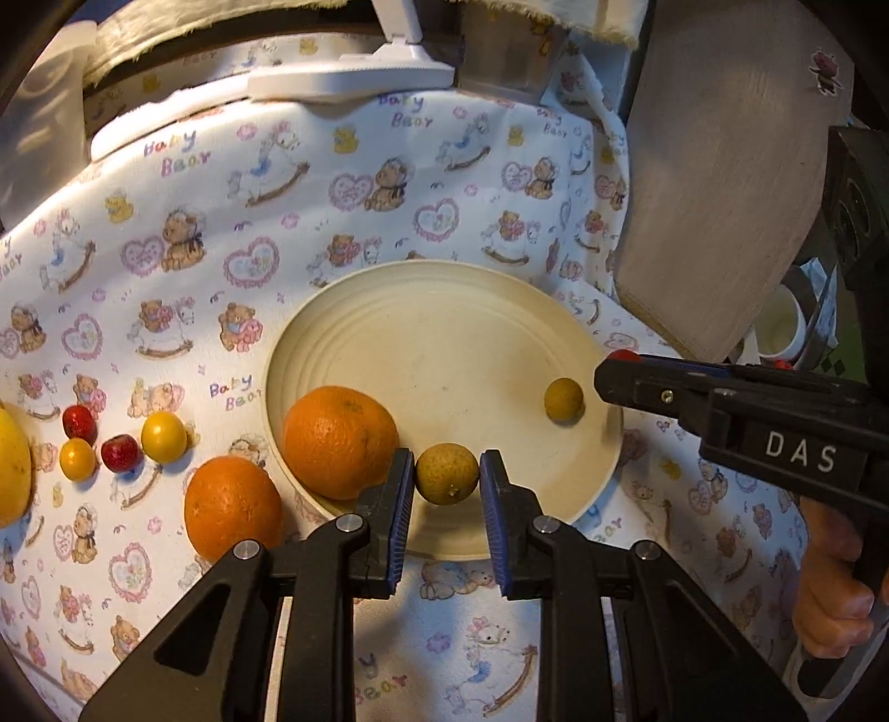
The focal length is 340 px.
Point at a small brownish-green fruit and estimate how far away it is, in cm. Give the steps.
Position in the image: (447, 472)
Opposite edges: (447, 442), (447, 505)
Apparent span = 505 − 442 = 63 px
Real span ≈ 2.2 cm
Depth = focal length × real span ÷ apparent span = 340 × 2.2 ÷ 63 = 11.9 cm
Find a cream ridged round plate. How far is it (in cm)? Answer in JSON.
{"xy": [456, 345], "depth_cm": 21.2}
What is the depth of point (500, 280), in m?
0.233
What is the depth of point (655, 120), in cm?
20.0
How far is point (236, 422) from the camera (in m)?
0.164
